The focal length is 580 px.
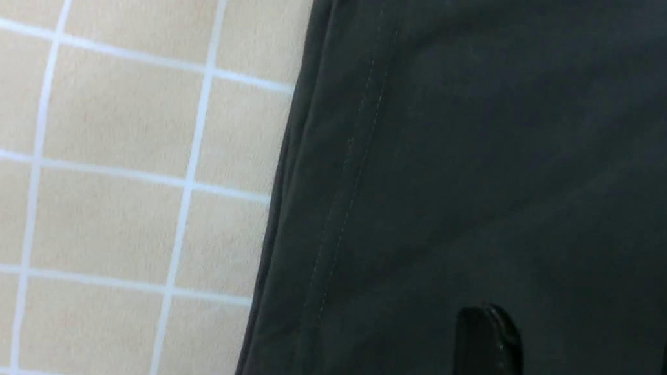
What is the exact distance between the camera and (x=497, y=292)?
213 millimetres

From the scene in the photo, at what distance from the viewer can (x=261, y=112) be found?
0.207m

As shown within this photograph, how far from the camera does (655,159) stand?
21.7 centimetres

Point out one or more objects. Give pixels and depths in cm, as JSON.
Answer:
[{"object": "flat shirt", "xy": [533, 160], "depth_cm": 21.3}]

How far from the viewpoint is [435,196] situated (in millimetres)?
211

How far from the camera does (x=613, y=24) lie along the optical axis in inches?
8.15

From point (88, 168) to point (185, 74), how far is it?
1.82 inches

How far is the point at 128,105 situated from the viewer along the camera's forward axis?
7.95 inches

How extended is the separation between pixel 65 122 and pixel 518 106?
0.156 metres

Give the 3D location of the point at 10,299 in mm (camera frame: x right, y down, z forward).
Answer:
(-113, 39, 211)

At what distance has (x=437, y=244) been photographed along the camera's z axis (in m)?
0.212

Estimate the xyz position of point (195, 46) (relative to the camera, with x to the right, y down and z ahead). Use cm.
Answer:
(-4.6, -4.7, 20.0)

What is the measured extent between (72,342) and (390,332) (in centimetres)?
11.5

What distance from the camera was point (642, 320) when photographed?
0.702ft

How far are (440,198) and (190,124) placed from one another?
9.2 centimetres
